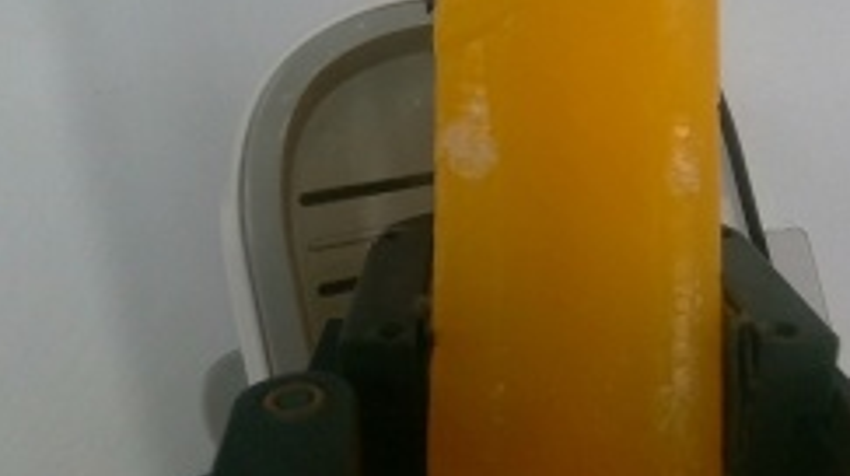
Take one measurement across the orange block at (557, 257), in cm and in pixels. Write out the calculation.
True span: about 2.9 cm
Endpoints: (435, 257), (722, 257)
Apparent span = 722 - 435 = 287 px
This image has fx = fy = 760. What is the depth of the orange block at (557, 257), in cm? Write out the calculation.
Distance from the camera = focal length * true span / apparent span = 760 * 2.9 / 287 = 7.7 cm
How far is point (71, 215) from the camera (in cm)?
17.6
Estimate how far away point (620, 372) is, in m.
0.08
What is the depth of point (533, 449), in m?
0.08
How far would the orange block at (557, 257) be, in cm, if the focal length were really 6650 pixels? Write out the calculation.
Distance from the camera = focal length * true span / apparent span = 6650 * 2.9 / 287 = 67.2 cm
